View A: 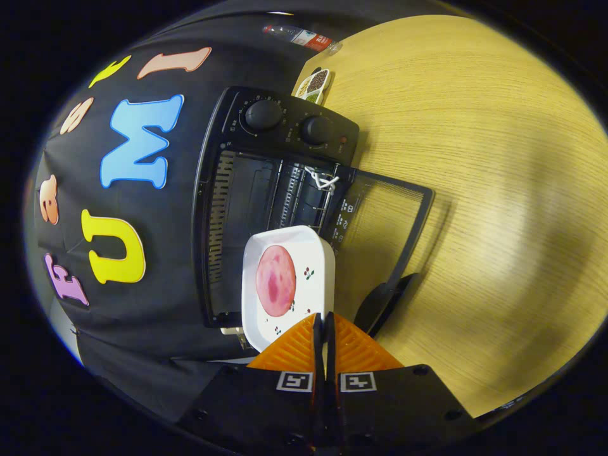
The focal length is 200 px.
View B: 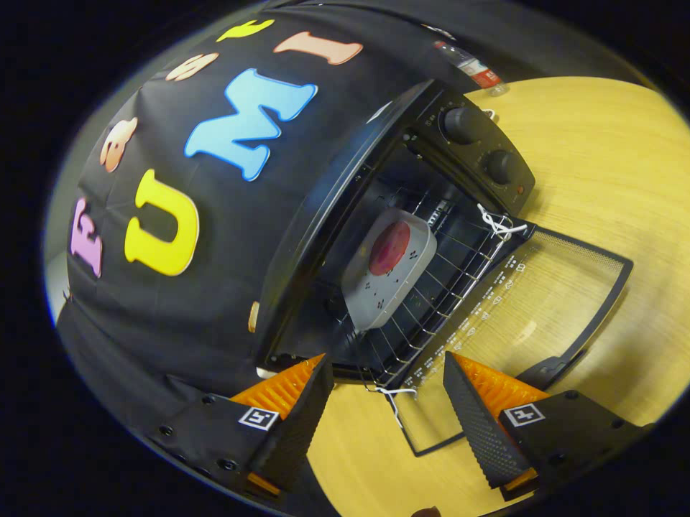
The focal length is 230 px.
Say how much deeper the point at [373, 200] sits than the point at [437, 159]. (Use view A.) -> Just about 0.068 m.
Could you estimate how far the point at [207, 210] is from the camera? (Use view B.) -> Somewhere near 0.546 m.
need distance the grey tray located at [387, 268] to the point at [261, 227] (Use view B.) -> Straight line: 0.442 m.
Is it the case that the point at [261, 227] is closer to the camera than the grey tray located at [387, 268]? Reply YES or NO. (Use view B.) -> NO.
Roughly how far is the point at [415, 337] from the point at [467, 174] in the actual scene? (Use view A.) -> Estimated: 0.187 m.
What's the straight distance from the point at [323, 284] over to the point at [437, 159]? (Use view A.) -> About 0.169 m, straight-line.
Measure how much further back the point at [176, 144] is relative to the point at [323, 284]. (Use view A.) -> By about 0.368 m.
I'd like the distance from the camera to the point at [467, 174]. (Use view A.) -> Somewhere near 0.129 m.
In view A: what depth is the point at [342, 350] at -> Depth: 0.089 m.
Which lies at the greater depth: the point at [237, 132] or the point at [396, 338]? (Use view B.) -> The point at [237, 132] is the farther one.
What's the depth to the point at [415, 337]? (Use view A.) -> Its depth is about 0.152 m.
